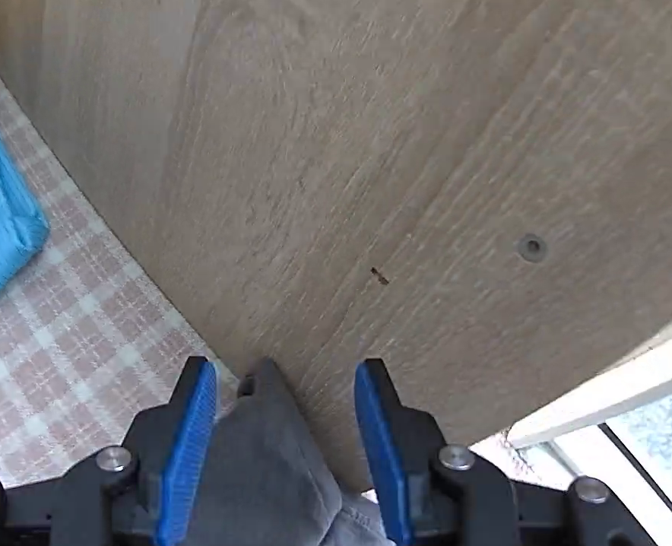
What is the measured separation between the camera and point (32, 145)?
0.371 m

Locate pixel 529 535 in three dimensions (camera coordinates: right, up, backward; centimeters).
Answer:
(3.6, -4.7, -7.0)

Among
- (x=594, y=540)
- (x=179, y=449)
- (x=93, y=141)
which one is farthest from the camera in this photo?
(x=93, y=141)

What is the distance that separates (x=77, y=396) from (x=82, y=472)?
25.9 cm

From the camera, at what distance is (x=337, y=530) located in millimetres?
267

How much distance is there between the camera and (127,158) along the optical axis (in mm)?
286

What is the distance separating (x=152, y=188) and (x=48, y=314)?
0.135 meters

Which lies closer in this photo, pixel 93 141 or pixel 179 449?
pixel 179 449

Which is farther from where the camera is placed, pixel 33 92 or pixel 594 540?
pixel 33 92

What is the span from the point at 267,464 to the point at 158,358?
4.41 inches

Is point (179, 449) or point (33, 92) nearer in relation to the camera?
point (179, 449)

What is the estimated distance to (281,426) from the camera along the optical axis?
26.9 cm

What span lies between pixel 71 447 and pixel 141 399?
6.2cm

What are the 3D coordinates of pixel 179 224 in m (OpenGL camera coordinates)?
(-0.097, 0.030, -0.279)

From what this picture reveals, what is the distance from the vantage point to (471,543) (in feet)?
0.197

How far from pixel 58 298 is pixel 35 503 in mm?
296

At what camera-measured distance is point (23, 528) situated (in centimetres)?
5.9

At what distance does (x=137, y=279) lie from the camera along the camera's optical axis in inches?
13.35

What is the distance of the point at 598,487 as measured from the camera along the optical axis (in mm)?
71

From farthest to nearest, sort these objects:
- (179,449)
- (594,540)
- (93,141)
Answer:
1. (93,141)
2. (179,449)
3. (594,540)

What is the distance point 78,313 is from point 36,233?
7.3 centimetres

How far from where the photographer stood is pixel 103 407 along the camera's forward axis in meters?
0.285

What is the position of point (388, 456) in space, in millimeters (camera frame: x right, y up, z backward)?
(11, -36, -86)
